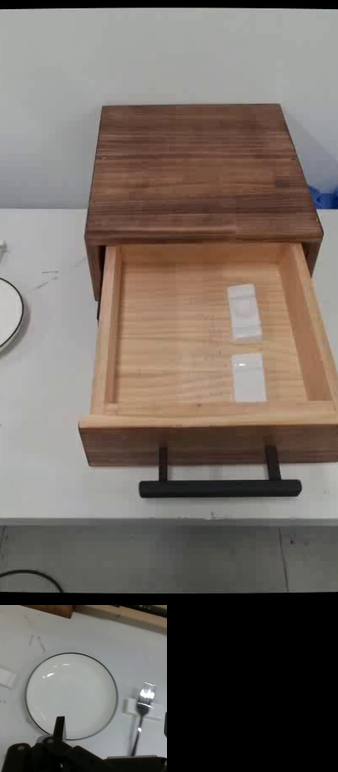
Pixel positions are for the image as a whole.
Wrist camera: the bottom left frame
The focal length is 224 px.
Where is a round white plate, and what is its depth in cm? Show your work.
Location: (71, 696)
Opposite edges: (25, 696), (117, 696)
Apparent size = 117 − 25 = 92 px
Actual size ≈ 18.4 cm
Distance = focal length × actual size ÷ apparent size = 224 × 18.4 ÷ 92 = 44.8 cm
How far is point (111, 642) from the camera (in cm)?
52.3
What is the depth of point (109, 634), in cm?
53.0
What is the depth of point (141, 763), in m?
0.108
